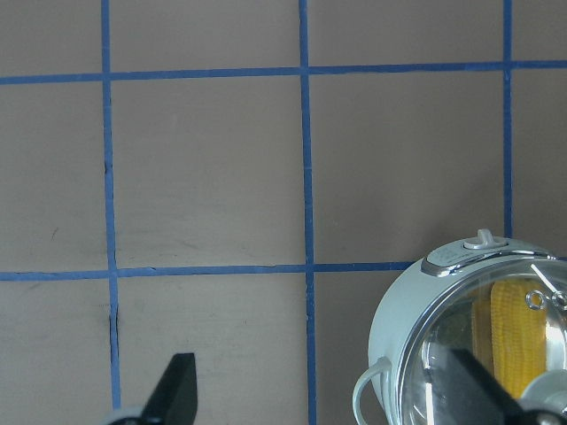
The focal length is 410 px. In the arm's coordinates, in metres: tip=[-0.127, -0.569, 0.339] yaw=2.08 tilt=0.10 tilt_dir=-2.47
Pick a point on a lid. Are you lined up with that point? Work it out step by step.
Lid: at (502, 313)
Going straight down, the gripper lands at: (301, 259)
Error right in the image ≈ 0.202 m
Error up in the image ≈ -0.047 m
Image right, in the arm's axes = (cos(yaw), sin(yaw)) = (cos(2.08), sin(2.08)) = (-0.487, 0.873)
Image up, in the arm's axes = (-sin(yaw), cos(yaw)) = (-0.873, -0.487)
Move = error right * image right + error up * image up = 0.202 * (-0.487, 0.873) + (-0.047) * (-0.873, -0.487) = (-0.057, 0.199) m
New position = tip + move = (-0.127, -0.569) + (-0.057, 0.199) = (-0.184, -0.370) m
Distance to move = sqrt((-0.057)^2 + 0.199^2) = 0.207 m
Lined up (within 0.02 m)? 0.207 >= 0.02, so no
